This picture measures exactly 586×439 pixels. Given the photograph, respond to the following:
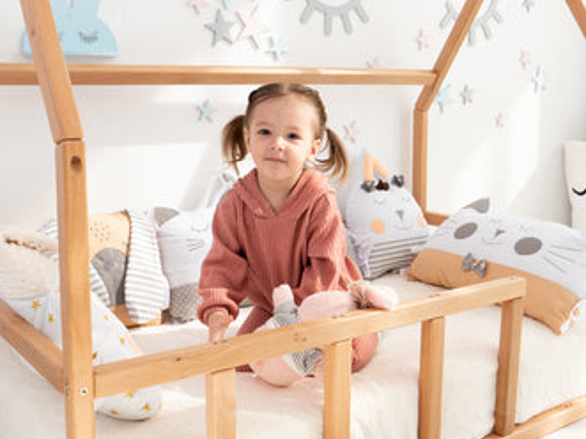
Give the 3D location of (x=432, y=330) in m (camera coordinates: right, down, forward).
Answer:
(0.26, 0.20, 1.42)

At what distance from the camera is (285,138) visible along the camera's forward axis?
1524 mm

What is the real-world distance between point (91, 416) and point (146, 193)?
3.13 ft

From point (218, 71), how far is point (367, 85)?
2.17 feet

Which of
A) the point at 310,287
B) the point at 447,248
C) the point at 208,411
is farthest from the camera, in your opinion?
the point at 447,248

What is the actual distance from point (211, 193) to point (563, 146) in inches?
61.5

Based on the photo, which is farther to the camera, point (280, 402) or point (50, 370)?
point (280, 402)

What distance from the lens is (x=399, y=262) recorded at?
2169mm

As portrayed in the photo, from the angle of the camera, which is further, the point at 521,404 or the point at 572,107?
the point at 572,107

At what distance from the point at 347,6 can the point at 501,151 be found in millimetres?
852

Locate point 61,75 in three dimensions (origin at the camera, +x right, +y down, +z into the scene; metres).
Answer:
(-0.30, -0.19, 1.01)

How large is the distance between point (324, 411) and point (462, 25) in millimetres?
1334

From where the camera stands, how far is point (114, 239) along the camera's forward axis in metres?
1.76

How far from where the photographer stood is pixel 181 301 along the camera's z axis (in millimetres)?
1842

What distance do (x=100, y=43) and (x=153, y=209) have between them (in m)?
0.41

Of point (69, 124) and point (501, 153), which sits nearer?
point (69, 124)

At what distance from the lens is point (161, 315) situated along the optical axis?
1867mm

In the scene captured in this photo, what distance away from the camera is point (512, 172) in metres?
2.75

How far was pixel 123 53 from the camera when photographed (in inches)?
72.4

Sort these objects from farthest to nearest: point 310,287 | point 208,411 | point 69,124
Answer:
point 310,287 > point 208,411 > point 69,124

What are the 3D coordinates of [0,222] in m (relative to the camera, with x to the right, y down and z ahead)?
(-0.66, 0.01, 1.76)

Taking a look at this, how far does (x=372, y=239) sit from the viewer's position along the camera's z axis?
2132mm

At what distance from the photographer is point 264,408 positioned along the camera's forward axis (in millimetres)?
1361
